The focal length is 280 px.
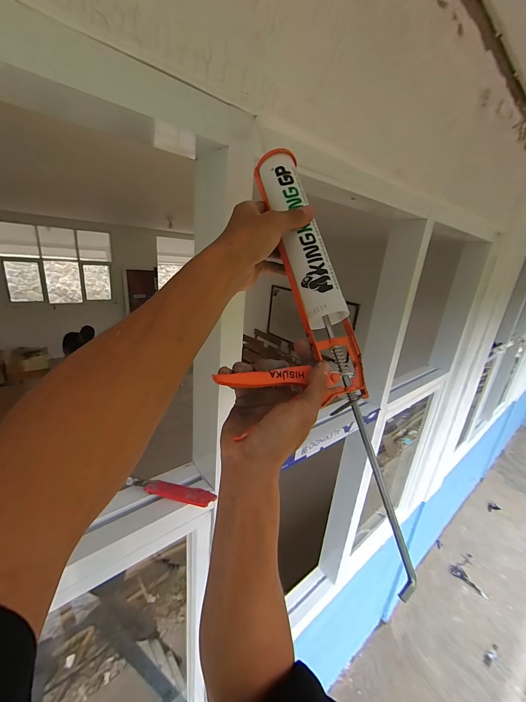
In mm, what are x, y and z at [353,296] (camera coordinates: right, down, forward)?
(302, -181, 942)

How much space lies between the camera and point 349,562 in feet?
4.057

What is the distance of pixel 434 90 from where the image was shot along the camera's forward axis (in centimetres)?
56.6

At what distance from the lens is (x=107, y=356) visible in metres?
0.181

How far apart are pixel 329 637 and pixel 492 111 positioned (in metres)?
2.754

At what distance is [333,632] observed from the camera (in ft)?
6.068

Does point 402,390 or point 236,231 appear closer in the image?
point 236,231

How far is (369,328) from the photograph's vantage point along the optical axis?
0.932 meters

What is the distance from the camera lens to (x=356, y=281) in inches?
35.86

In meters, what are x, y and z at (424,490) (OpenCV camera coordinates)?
(0.902, 0.781, 1.572)

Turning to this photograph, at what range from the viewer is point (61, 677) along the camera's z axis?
62.08 inches

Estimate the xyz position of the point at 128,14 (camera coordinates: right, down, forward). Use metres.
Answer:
(-0.127, -0.317, 0.265)

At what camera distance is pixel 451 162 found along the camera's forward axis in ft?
2.300

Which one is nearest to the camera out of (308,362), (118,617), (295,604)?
(308,362)

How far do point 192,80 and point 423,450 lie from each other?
1.735 metres

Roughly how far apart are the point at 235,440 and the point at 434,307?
4.366ft

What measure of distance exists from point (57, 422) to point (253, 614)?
23.8 cm

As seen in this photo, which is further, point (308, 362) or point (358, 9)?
point (358, 9)

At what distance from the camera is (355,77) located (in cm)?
45.1

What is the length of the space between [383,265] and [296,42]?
60.1 cm

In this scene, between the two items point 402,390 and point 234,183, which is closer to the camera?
point 234,183

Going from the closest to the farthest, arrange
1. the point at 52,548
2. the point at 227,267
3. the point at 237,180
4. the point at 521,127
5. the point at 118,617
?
1. the point at 52,548
2. the point at 227,267
3. the point at 237,180
4. the point at 521,127
5. the point at 118,617

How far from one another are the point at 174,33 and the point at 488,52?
0.764 metres
